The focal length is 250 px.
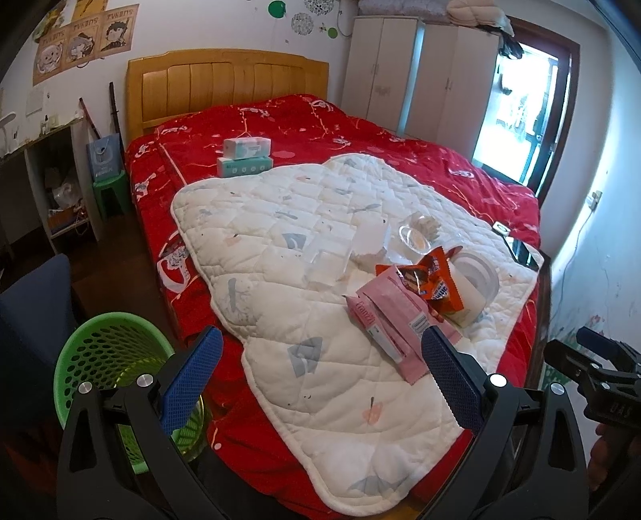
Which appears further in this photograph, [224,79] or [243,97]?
[243,97]

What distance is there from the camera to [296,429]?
212 millimetres

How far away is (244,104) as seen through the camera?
146.8 cm

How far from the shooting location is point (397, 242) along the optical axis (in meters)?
0.396

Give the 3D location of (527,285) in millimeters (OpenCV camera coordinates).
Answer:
(413, 54, 370)

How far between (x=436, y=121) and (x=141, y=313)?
238.8 cm

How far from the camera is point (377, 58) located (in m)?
1.720

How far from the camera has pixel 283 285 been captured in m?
0.313

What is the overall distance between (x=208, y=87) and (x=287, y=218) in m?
1.619

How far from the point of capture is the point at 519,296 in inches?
13.78

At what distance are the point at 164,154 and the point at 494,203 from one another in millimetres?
1359

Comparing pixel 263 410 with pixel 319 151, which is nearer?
pixel 263 410

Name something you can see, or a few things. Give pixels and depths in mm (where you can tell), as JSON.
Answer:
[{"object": "red bedspread", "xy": [400, 151]}, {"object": "orange snack bag", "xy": [434, 280], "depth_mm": 277}, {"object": "pink wrapper", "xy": [394, 315], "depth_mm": 257}, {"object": "white quilt", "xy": [280, 247], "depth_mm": 371}, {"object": "tipped white cup", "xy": [476, 281], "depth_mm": 299}, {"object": "green mesh basket", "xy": [107, 360]}]

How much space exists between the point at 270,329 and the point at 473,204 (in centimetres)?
84.6

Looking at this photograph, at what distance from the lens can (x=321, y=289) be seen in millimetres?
317

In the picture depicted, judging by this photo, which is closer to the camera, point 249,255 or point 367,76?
point 249,255

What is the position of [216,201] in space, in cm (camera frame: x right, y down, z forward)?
(-22.4, -12.0, 48.1)

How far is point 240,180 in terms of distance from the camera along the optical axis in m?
0.577
